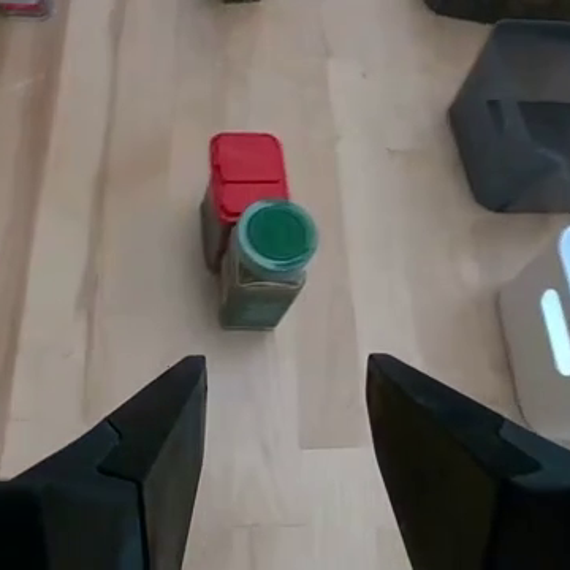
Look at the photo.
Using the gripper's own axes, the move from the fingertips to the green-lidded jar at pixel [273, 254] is 0.009 m to the right, 0.023 m down and 0.165 m forward.
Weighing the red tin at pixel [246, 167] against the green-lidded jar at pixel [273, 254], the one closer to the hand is the green-lidded jar.
